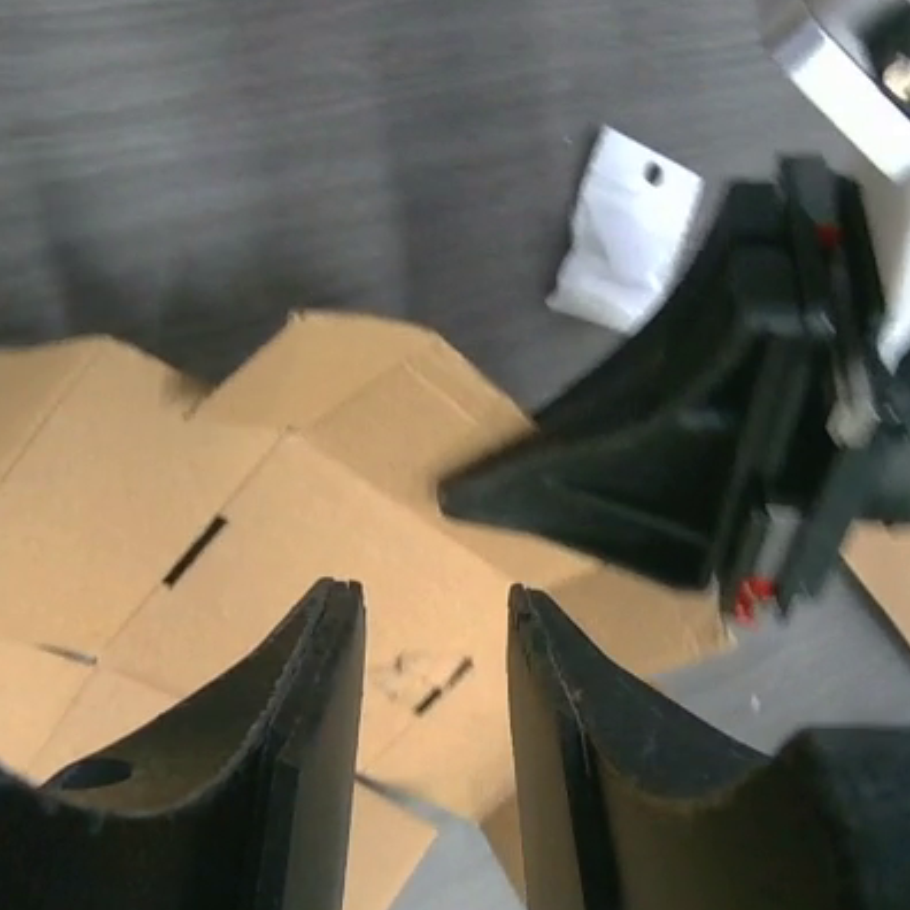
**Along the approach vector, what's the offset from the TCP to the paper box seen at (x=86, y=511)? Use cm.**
7.3

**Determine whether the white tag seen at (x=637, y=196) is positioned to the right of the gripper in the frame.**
Yep

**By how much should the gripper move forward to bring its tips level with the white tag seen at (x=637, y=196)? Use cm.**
21.9

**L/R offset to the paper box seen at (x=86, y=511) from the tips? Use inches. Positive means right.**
-3.8

